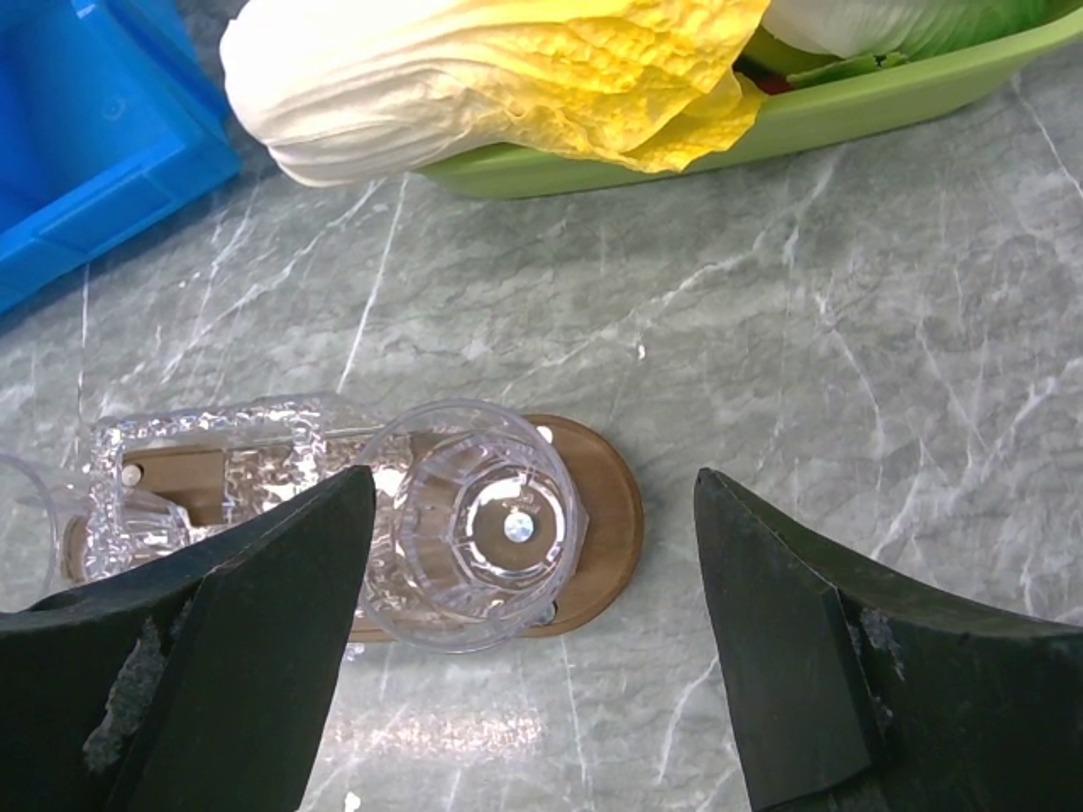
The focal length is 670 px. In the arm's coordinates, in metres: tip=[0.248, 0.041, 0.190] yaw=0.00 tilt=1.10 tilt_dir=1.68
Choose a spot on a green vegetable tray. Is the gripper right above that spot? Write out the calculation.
Green vegetable tray: pixel (919, 92)
Spot straight below the gripper: (617, 515)
Offset right in the picture ≈ 0.133 m
Offset up in the picture ≈ 0.172 m
Picture right, in the arm's axes = (cos(yaw), sin(yaw)) = (cos(0.00), sin(0.00)) = (1.000, 0.000)
Picture up, in the arm's axes = (-sin(yaw), cos(yaw)) = (0.000, 1.000)
Move = offset right × picture right + offset up × picture up = 0.133 × (1.000, 0.000) + 0.172 × (0.000, 1.000) = (0.133, 0.172) m
New position = tip + move = (0.248, 0.041) + (0.133, 0.172) = (0.381, 0.213) m
Length of the move = √(0.133² + 0.172²) = 0.217 m
Lined up (within 0.02 m)? 0.217 ≥ 0.02, so no
